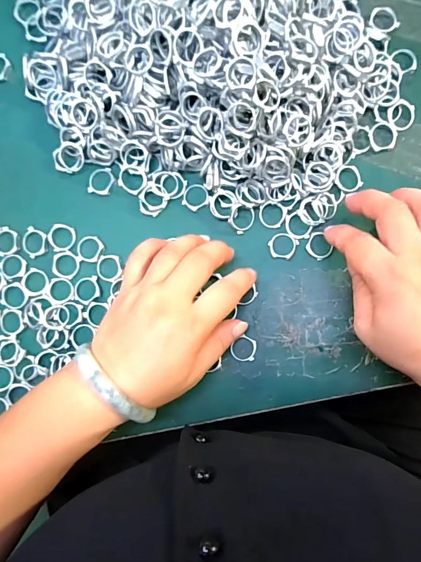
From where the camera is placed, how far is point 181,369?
0.235 m

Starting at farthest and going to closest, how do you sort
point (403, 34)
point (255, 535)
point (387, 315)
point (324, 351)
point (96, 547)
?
point (403, 34) > point (324, 351) > point (387, 315) > point (96, 547) > point (255, 535)

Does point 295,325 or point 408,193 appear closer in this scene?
point 408,193

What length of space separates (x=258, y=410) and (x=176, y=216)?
170 millimetres

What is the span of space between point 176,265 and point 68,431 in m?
0.122

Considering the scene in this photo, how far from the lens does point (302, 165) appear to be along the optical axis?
30.0 cm

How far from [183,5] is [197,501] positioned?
0.322m

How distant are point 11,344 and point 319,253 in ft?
0.856

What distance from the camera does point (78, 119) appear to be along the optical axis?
0.322 metres

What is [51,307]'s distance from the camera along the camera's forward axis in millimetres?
312

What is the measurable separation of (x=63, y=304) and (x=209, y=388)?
0.137 meters

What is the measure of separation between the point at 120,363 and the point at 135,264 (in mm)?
70

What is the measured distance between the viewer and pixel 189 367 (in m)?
0.240

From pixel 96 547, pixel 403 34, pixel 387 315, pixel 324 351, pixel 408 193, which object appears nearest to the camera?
pixel 96 547

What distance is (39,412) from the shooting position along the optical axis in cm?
22.8

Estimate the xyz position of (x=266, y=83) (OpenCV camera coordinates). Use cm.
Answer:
(4.1, -12.9, 27.3)

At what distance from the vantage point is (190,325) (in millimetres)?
232

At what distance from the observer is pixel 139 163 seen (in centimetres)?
31.9

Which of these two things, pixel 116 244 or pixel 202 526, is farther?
pixel 116 244

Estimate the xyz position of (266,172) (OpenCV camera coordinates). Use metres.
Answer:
(0.045, -0.079, 0.296)

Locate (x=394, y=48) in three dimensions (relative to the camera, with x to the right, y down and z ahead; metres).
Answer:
(0.148, -0.179, 0.310)

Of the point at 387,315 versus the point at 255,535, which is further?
the point at 387,315

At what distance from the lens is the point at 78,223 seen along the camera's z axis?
327 millimetres
